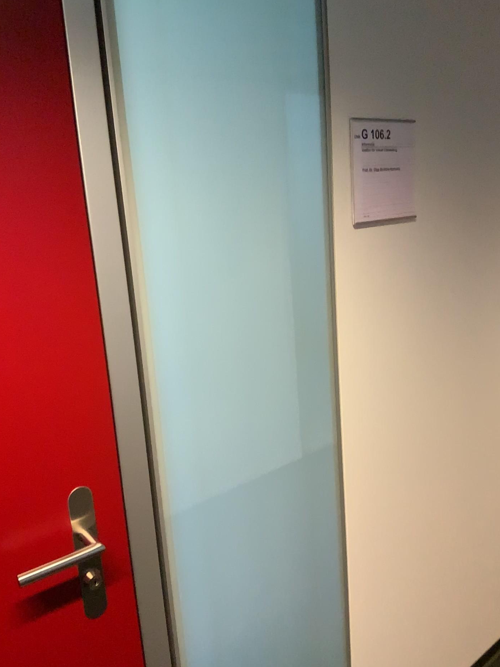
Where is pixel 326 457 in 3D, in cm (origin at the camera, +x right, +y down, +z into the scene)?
(17, 28, 129)

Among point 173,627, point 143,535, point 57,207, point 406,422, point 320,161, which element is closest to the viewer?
point 57,207

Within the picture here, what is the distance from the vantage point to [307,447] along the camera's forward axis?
49.1 inches

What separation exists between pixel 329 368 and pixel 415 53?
0.74m

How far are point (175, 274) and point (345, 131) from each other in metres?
0.49

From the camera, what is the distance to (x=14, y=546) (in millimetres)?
860

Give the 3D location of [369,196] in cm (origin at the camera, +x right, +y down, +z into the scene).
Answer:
(26, -30, 125)

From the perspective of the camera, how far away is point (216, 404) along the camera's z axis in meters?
1.08

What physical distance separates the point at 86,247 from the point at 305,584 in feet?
2.92

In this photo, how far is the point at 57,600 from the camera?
914 millimetres

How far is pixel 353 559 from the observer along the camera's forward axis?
1.39m

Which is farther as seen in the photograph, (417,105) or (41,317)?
(417,105)

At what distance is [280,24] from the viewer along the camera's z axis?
106cm

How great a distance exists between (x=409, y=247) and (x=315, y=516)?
2.16 feet

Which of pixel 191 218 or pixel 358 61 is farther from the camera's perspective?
pixel 358 61

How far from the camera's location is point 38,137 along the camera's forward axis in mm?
803

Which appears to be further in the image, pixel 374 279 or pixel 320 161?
pixel 374 279

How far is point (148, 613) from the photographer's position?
103cm

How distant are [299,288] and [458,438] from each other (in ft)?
2.53

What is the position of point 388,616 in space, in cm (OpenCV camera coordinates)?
(36, 74, 152)

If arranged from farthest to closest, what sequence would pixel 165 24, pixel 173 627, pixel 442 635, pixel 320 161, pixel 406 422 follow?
pixel 442 635 → pixel 406 422 → pixel 320 161 → pixel 173 627 → pixel 165 24

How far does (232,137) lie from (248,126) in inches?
1.7

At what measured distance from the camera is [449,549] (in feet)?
5.47
